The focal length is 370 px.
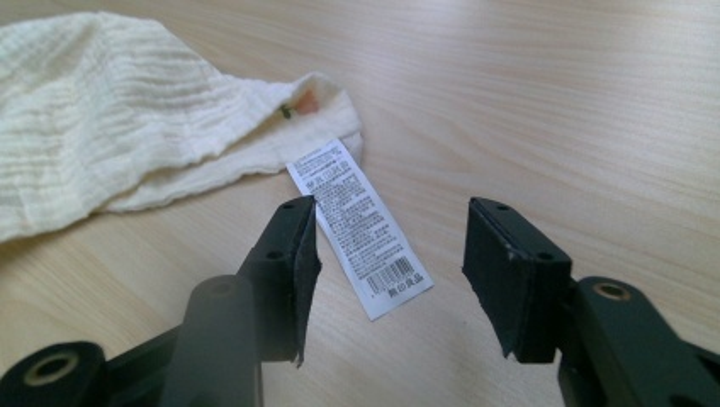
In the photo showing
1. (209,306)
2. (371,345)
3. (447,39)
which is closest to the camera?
(209,306)

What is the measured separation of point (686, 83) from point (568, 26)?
80 mm

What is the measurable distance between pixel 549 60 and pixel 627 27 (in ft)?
0.197

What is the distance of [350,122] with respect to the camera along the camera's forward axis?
0.208 m

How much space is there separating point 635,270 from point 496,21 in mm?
193

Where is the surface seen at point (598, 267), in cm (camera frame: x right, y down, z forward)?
(9.0, 2.4, 13.8)

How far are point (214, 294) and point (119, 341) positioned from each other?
112 millimetres

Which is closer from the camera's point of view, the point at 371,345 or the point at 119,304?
the point at 371,345

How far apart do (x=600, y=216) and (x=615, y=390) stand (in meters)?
0.121

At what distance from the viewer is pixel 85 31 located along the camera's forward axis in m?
0.245

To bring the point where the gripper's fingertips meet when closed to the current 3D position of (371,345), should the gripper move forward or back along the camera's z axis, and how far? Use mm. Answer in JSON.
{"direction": "forward", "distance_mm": 19}

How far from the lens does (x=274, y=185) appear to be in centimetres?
18.5

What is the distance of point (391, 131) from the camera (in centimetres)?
19.9

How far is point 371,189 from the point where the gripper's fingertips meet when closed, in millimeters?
64

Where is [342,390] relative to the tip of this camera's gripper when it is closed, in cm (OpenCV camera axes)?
(-1.5, 5.7, 1.1)

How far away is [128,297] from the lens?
15.7 cm

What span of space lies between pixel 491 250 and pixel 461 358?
5.9cm

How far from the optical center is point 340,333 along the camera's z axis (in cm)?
13.6

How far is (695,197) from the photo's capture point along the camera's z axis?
15.1cm

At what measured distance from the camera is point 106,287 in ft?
0.529

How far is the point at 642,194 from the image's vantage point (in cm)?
15.5

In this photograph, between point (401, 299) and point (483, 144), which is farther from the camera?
point (483, 144)

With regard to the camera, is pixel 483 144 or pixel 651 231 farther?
pixel 483 144

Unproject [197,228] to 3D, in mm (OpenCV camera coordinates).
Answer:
(-77, 12, 175)

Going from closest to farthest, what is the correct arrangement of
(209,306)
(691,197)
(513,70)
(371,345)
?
(209,306), (371,345), (691,197), (513,70)

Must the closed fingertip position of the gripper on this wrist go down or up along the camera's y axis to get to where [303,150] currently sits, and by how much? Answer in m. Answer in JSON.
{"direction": "up", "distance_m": 0.035}

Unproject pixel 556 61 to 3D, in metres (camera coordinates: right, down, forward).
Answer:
(0.117, -0.084, 0.219)
